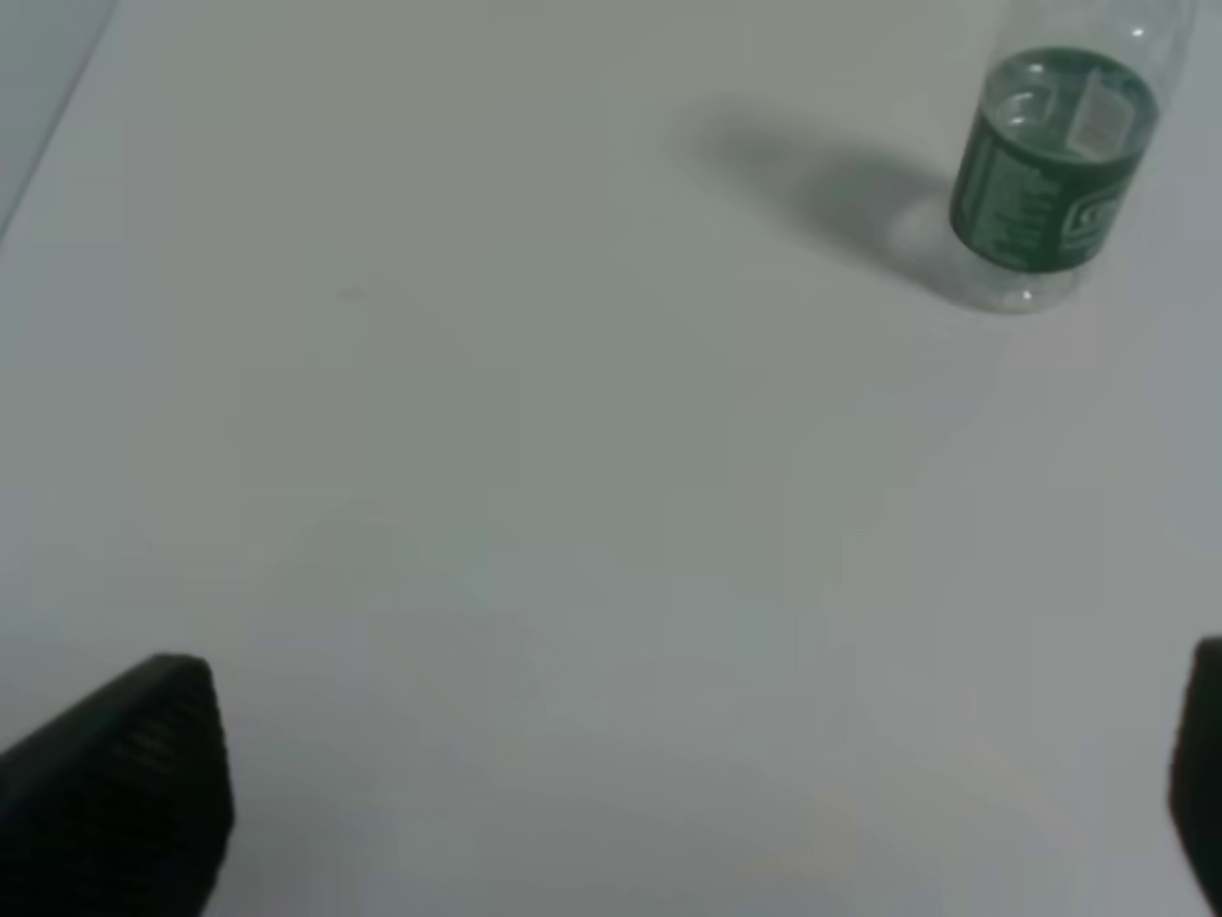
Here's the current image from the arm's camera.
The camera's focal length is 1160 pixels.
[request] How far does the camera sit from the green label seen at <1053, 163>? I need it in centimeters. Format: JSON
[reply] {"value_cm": 38.7}
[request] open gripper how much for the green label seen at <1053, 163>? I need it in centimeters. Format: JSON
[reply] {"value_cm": 5.5}
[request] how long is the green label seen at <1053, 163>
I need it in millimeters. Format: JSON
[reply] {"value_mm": 80}
